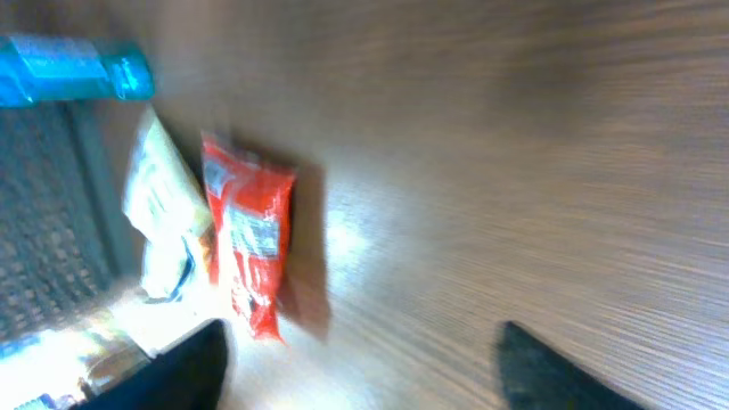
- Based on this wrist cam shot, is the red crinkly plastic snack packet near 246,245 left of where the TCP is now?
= yep
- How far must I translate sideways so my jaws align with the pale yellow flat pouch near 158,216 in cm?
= 20.4 left
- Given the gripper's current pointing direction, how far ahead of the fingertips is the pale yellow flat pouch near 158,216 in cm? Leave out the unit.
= 25.5
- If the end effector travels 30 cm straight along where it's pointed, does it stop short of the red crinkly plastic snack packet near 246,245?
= nope
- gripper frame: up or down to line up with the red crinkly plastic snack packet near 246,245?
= down
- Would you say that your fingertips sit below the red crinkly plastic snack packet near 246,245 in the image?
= yep
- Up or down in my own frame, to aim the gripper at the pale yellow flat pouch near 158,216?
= down
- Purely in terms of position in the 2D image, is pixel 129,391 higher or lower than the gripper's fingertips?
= lower
